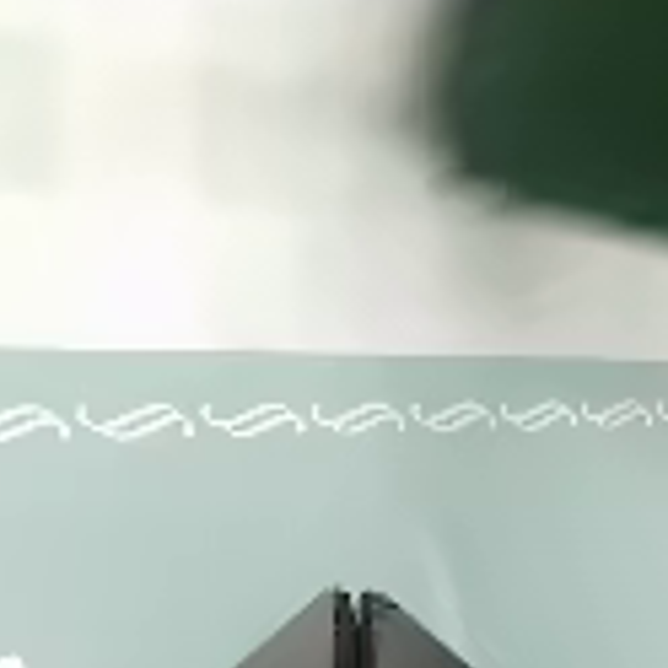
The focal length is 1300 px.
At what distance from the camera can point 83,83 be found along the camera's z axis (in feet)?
1.102

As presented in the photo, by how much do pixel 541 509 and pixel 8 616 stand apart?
0.572ft

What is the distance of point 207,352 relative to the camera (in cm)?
34.9

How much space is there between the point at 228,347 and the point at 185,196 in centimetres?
4.2

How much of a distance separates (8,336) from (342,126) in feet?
0.384

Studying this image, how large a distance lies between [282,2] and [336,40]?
19 millimetres

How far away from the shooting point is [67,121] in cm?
33.3

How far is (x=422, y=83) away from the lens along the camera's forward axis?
0.395 metres

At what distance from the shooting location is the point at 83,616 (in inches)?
12.68

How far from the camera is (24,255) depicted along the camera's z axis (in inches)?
12.75

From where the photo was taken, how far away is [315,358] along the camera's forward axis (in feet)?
1.205

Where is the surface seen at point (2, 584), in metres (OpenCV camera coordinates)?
(-0.080, 0.061, 0.312)

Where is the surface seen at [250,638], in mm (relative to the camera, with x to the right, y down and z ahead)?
(-23, 83, 347)

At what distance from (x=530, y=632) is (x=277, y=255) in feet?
0.472

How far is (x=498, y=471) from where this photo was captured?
400mm

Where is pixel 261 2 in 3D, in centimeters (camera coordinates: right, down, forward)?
(-2.0, -9.1, 36.7)

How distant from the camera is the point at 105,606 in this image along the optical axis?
12.83 inches

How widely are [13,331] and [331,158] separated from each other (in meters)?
0.107
